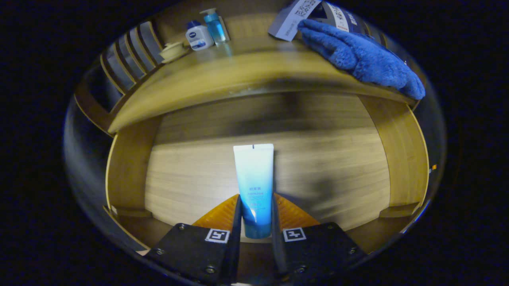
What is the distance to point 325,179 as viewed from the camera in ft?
0.53

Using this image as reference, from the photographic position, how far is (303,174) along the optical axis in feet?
0.56

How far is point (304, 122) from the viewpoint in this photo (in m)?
0.21

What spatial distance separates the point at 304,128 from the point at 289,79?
115 mm

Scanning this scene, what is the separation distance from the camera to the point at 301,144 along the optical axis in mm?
191

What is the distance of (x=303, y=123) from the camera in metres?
0.21

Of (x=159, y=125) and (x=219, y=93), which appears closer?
(x=219, y=93)

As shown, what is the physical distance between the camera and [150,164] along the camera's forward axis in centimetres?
20.9

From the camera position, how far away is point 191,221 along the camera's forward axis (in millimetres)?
153

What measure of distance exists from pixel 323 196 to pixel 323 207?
0.058ft

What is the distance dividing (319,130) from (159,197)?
321mm

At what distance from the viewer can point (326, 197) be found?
150mm

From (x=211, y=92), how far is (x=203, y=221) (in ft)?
0.43

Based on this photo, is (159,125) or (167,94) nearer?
(167,94)

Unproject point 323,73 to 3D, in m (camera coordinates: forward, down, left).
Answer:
(0.103, -0.091, -0.071)

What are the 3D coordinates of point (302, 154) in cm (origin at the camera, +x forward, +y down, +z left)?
(18.4, 1.0, -6.5)

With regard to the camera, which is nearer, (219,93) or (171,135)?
(219,93)
